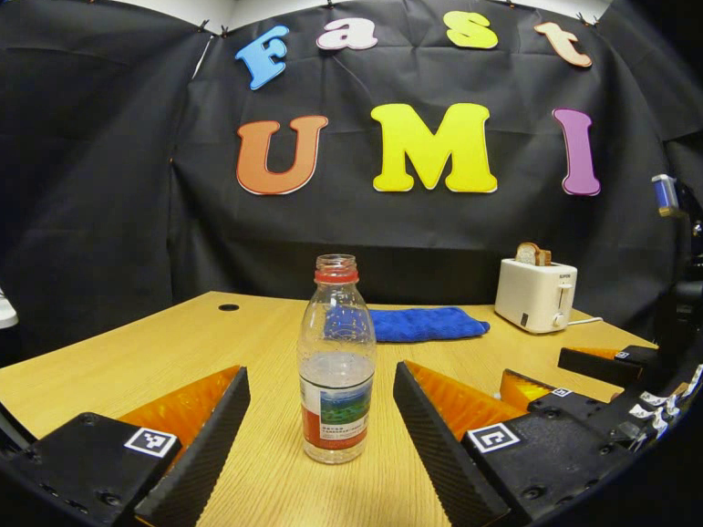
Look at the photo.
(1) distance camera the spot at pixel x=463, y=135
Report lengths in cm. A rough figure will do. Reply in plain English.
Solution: The spot at pixel x=463, y=135 has a depth from the camera of 65 cm.
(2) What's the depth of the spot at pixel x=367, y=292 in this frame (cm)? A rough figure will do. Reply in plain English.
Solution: The camera sees the spot at pixel x=367, y=292 at a depth of 74 cm.
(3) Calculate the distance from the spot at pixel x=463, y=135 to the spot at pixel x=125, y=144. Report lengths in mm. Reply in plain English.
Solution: From the spot at pixel x=463, y=135 to the spot at pixel x=125, y=144 it is 952 mm.
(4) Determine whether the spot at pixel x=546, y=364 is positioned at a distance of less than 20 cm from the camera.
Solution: Nope.
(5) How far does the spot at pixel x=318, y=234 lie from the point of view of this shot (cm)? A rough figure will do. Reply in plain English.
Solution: The distance from the camera to the spot at pixel x=318, y=234 is 73 cm.
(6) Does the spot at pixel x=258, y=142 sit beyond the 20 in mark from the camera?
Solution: Yep.
